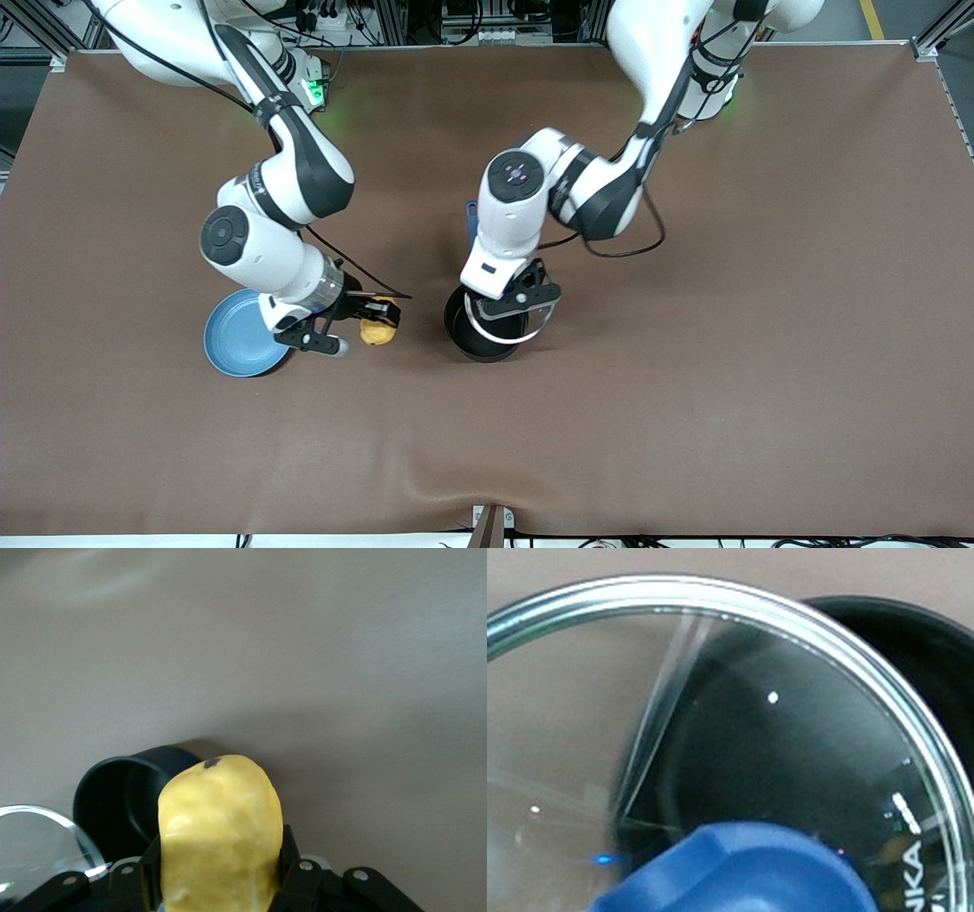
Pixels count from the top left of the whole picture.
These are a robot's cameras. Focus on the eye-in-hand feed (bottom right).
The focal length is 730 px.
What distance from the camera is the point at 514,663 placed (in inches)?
13.49

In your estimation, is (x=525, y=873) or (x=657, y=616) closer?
(x=525, y=873)

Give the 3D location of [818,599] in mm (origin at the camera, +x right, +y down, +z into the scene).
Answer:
(35, -52, 288)

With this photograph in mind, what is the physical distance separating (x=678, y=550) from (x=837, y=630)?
146 mm

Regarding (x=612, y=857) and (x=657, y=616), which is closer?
(x=612, y=857)

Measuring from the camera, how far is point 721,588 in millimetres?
206

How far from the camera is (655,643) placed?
0.346 meters

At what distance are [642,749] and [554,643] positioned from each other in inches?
4.18

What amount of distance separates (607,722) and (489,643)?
143mm

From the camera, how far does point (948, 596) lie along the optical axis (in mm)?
336

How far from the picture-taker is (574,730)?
0.346m

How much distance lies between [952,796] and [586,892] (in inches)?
4.96

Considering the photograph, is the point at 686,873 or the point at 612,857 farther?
the point at 612,857

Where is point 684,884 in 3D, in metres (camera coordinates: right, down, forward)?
(-0.008, 0.027, 0.130)

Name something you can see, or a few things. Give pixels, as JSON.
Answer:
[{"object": "glass lid", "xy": [527, 782]}]

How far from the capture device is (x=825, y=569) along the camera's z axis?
337 millimetres

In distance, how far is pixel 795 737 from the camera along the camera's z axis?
0.244 meters

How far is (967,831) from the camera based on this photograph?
0.214 meters
